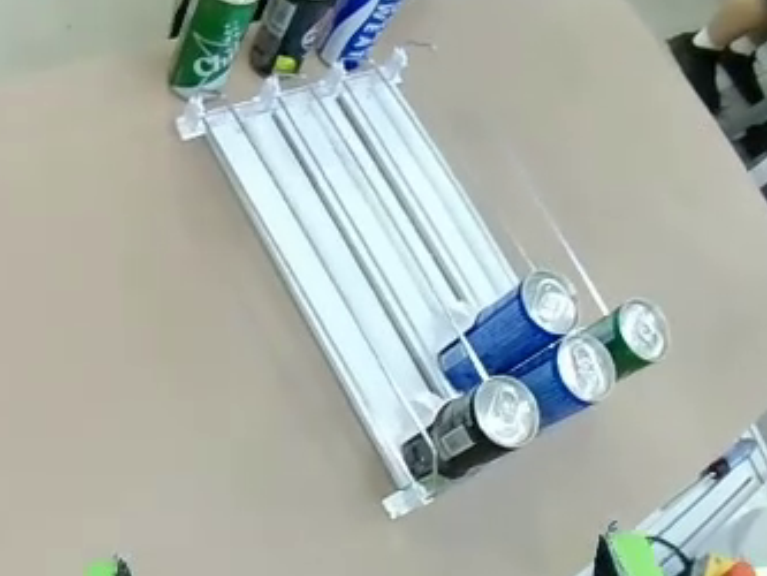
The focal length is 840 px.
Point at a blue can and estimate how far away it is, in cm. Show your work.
Position in the image: (567, 379)
Edge pixels: (553, 349), (585, 405)
Size in pixels = √((585 − 553)² + (405 − 349)²) = 64 px
Real size ≈ 4.6 cm
Depth = focal length × real size ÷ size in pixels = 840 × 4.6 ÷ 64 = 60.4 cm
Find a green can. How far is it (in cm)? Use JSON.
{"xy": [634, 332], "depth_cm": 60.5}
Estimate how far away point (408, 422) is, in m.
0.666
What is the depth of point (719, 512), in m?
0.947
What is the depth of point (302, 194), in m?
0.712
